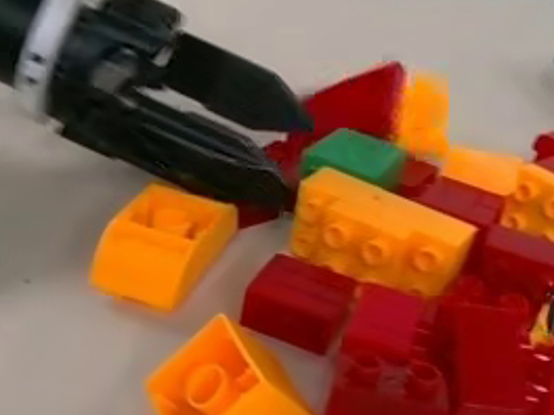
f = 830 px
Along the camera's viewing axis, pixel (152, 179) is 14 inches out.
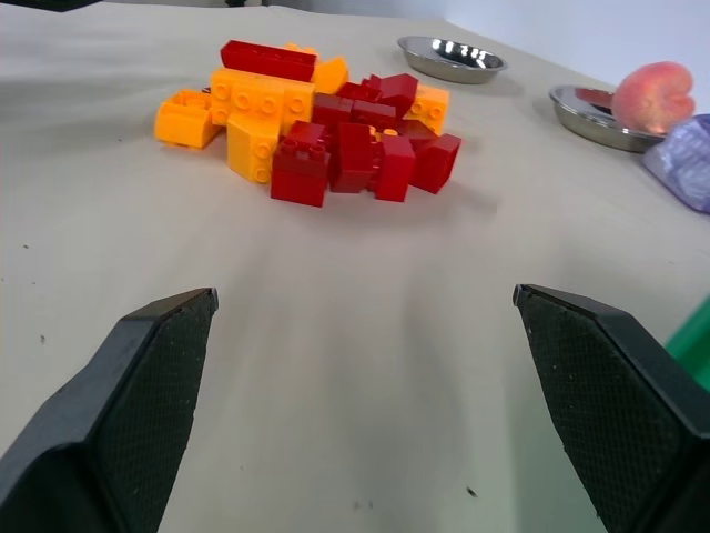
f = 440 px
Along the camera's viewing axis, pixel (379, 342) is 7 inches out.
